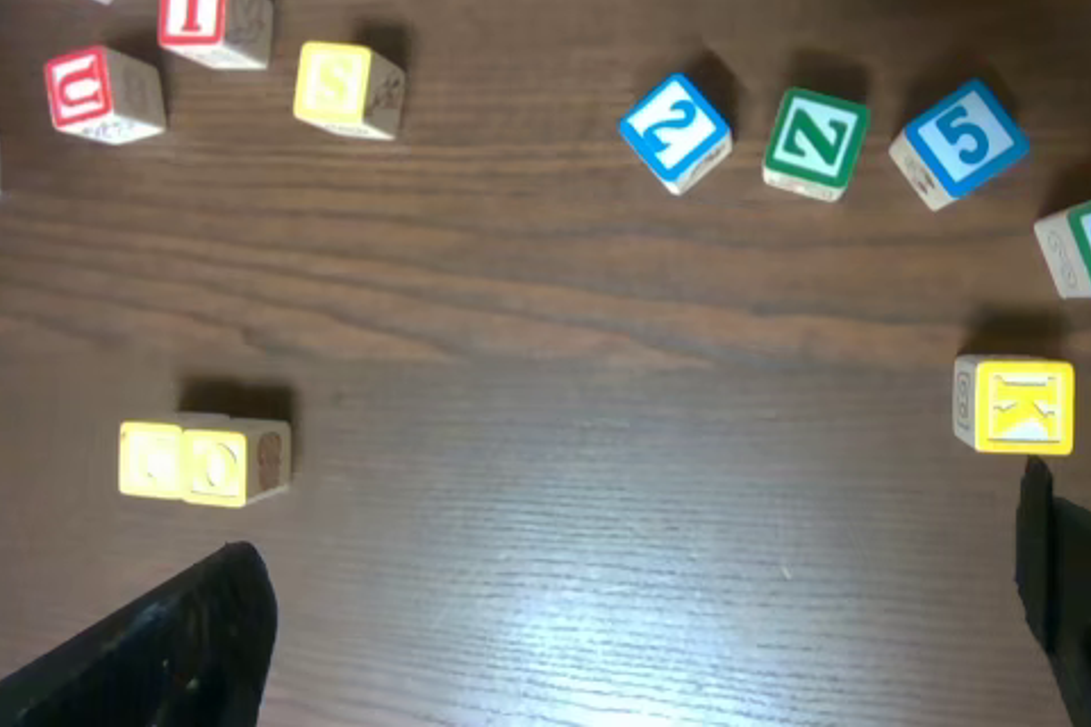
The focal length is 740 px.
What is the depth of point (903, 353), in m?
0.28
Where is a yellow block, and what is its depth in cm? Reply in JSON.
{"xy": [1026, 387], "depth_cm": 24.0}
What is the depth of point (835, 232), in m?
0.28
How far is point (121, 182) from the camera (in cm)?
33.9
